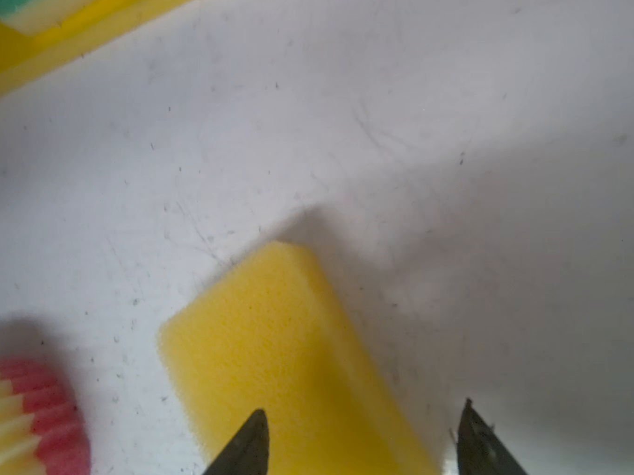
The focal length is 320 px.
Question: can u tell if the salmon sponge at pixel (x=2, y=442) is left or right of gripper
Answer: left

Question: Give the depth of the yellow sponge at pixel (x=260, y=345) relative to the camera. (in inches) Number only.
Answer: 4.7

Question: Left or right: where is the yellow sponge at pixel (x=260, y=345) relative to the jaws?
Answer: left

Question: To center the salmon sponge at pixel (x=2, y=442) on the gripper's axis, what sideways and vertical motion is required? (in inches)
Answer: 6.3 to the left; 1.9 down

